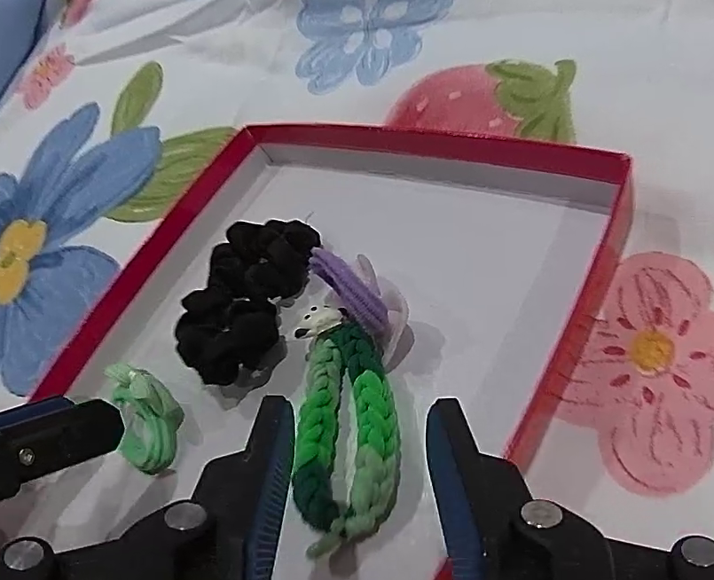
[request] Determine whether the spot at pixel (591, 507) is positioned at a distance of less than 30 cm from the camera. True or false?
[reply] true
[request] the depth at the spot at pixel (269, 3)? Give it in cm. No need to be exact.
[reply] 35 cm
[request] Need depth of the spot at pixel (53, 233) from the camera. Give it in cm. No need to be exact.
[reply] 34 cm
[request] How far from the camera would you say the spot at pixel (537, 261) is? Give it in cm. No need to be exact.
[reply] 19 cm
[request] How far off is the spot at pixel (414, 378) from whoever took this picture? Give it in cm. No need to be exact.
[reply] 19 cm
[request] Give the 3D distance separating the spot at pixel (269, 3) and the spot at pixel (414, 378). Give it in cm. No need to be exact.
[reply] 29 cm
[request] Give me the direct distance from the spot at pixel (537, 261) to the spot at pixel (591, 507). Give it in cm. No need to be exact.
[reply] 9 cm
